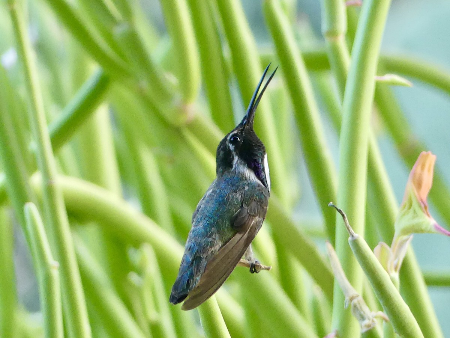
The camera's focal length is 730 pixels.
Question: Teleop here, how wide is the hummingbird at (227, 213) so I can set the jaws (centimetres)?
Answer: I'd put it at 2.2 cm.

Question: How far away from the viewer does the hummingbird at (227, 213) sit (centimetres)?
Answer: Roughly 24.5 cm from the viewpoint.

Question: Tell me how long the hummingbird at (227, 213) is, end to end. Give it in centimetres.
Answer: 8.3 cm, roughly.

